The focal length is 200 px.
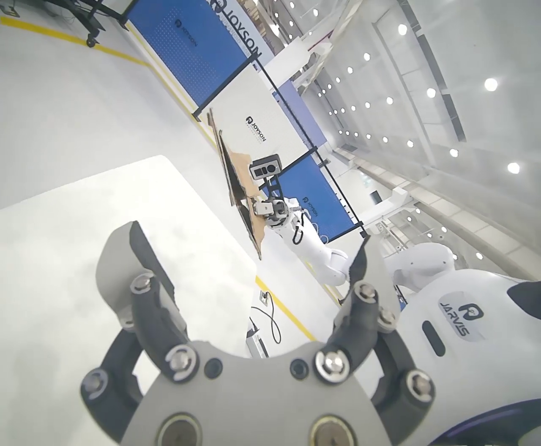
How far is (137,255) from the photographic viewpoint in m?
0.087

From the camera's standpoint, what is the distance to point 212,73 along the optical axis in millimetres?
2700

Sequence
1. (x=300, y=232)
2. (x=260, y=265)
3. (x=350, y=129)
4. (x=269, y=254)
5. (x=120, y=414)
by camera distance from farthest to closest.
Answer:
(x=350, y=129), (x=269, y=254), (x=260, y=265), (x=300, y=232), (x=120, y=414)

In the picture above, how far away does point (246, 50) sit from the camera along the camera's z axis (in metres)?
2.615

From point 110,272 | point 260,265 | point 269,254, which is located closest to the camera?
point 110,272

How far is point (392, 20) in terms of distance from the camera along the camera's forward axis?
3778 mm

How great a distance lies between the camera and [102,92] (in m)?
1.559

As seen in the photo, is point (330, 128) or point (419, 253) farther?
point (330, 128)

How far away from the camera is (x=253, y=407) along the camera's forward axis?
0.050m

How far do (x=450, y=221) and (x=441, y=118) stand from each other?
2404 mm

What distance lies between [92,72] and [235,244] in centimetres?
203.1

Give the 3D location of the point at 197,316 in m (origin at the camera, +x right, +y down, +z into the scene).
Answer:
(-0.153, 0.225, 0.502)

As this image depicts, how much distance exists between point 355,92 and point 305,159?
504.3 centimetres

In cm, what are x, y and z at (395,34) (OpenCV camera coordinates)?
(294.2, -412.5, 394.9)

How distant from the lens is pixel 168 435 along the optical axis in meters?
0.044

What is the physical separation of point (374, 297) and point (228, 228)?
209.9 centimetres

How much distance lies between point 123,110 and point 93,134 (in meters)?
0.552

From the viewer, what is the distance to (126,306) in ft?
0.261

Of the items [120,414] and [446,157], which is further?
[446,157]

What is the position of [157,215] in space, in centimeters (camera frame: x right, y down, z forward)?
(-28.1, -3.1, 55.7)

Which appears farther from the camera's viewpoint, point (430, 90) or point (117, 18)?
point (430, 90)

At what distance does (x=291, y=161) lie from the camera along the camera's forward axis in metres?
3.092

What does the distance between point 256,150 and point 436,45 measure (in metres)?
4.032
